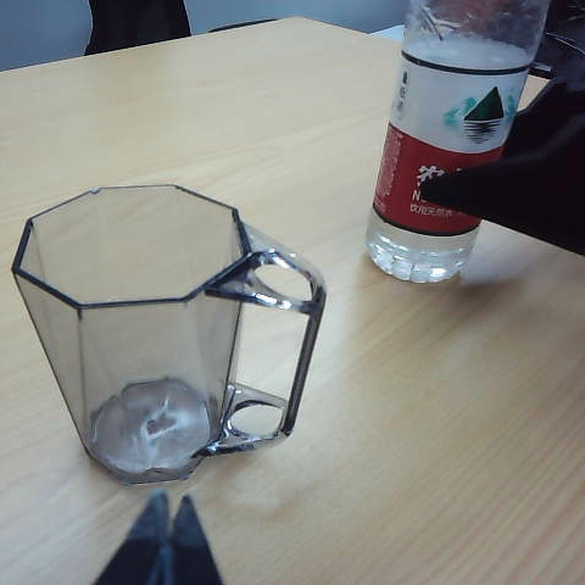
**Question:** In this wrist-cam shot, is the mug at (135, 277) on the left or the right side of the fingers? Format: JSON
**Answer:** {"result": "left"}

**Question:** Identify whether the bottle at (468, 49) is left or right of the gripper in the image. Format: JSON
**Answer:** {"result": "right"}

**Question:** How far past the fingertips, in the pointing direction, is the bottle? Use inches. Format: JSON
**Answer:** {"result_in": 8.3}

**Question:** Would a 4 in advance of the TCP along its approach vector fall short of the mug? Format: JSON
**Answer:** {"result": true}

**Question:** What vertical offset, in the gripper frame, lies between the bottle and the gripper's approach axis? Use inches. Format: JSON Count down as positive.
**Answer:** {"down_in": -2.1}

